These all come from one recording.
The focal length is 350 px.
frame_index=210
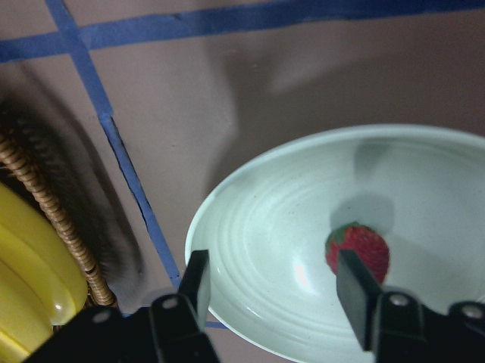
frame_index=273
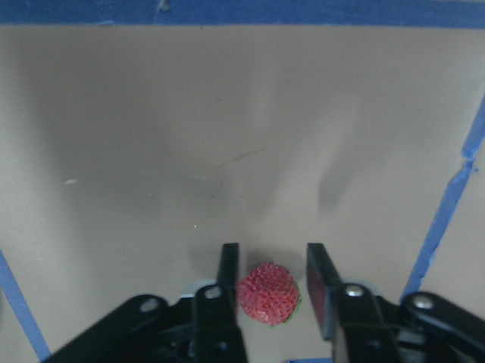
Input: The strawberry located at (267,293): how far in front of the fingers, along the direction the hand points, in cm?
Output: 1.1 cm.
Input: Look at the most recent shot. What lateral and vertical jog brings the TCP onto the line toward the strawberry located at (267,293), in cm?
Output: 0.2 cm left, 1.9 cm down.
